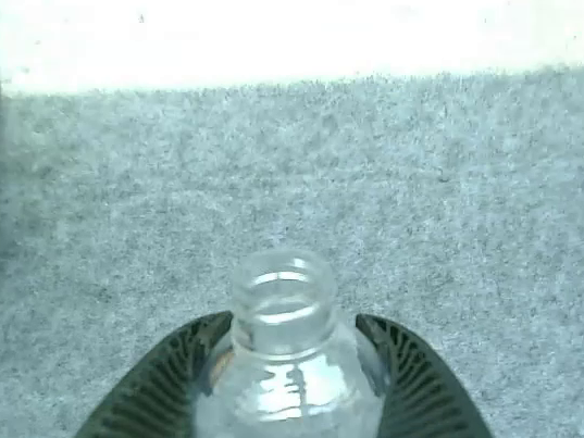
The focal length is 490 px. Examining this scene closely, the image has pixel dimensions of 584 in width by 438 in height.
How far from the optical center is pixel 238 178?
21.8 centimetres

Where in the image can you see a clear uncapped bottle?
[283,346]

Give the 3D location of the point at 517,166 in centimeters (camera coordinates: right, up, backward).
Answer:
(10.8, 2.5, -23.2)

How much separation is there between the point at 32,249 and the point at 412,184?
0.551 feet

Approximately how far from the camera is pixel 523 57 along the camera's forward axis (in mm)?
228

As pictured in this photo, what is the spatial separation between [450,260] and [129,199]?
14.9 centimetres

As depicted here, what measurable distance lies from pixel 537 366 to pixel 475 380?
3.3 centimetres

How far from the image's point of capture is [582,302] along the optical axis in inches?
9.43

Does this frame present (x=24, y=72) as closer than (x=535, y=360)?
Yes

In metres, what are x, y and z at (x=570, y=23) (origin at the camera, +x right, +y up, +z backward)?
(0.132, 0.093, -0.229)

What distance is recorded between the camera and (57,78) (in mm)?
208

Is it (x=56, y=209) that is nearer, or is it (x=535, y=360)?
(x=56, y=209)

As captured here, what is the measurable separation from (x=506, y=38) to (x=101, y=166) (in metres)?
0.19

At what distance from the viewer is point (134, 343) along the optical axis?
0.22 metres

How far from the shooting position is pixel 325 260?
224 millimetres

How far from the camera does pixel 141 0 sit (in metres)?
0.21

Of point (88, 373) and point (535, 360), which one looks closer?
point (88, 373)

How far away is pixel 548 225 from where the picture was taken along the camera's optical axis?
0.23 m
